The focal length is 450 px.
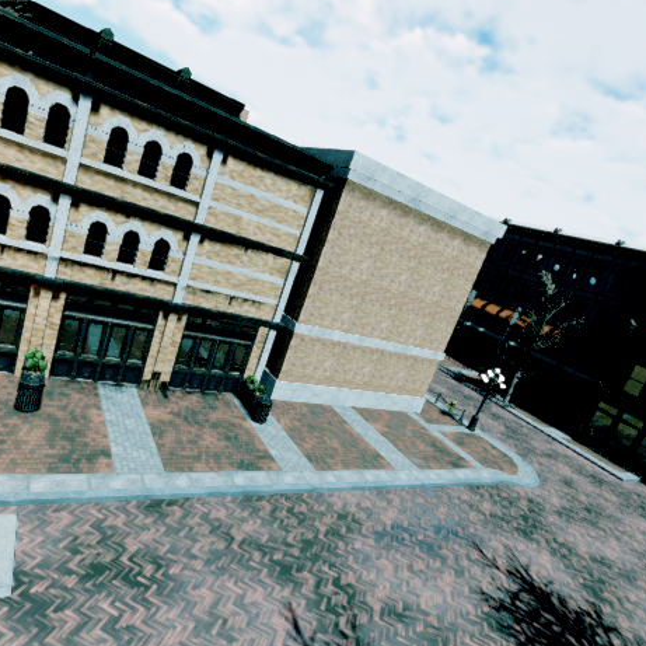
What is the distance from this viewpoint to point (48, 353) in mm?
14032

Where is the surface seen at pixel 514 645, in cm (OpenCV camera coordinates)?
(454, 764, 1057)

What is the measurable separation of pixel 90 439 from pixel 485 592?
11.6 metres

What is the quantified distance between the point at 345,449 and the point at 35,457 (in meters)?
10.3

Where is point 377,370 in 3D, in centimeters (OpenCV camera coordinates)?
(262, 233, 2179)

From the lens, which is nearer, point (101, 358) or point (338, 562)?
point (338, 562)

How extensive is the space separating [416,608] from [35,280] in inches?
541

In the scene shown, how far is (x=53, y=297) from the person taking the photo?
13.6 m

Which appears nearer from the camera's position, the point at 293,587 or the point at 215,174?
the point at 293,587

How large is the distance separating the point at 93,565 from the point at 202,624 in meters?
2.45

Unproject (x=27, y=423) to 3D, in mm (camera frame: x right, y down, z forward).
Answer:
(-7999, 2730, 11750)

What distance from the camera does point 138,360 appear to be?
15.8 metres

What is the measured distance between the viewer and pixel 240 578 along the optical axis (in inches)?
376

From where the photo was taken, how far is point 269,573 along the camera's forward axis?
9949mm

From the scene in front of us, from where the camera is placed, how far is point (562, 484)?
21969 millimetres

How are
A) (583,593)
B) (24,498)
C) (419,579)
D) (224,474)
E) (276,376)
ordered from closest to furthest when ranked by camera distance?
(24,498)
(419,579)
(224,474)
(583,593)
(276,376)

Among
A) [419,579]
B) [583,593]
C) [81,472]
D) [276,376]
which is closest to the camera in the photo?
[81,472]

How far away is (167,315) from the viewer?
51.1 ft

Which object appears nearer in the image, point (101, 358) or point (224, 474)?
point (224, 474)

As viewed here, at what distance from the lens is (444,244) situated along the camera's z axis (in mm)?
21077

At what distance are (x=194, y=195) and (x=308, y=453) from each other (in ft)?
31.4

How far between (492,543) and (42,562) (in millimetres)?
12828

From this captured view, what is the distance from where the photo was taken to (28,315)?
13397 mm
